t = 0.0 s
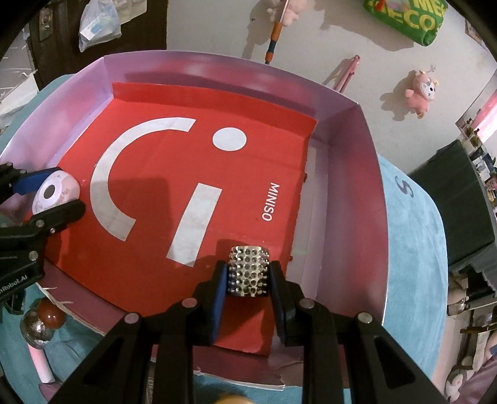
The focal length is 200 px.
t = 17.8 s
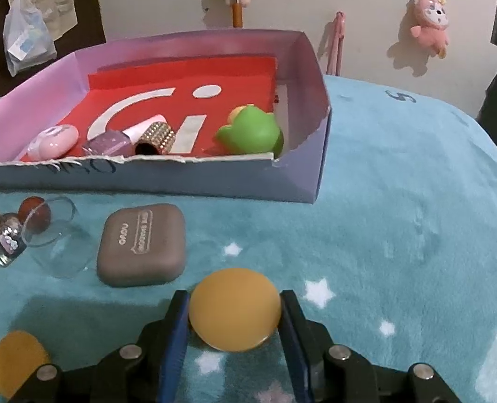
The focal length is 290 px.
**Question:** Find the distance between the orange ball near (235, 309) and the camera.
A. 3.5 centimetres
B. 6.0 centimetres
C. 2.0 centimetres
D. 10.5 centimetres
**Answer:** D

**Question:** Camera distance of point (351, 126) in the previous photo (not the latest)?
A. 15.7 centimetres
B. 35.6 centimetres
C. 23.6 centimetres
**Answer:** A

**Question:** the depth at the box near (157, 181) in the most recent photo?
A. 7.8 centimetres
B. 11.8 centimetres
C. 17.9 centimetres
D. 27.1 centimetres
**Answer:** C

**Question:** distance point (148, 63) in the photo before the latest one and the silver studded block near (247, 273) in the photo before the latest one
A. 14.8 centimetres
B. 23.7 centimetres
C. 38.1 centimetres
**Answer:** B

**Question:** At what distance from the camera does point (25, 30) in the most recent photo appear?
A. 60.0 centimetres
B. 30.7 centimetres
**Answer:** A

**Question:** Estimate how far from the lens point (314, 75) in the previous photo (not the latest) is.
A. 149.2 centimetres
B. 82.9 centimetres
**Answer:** B

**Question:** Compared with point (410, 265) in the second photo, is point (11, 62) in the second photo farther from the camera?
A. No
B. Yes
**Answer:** B

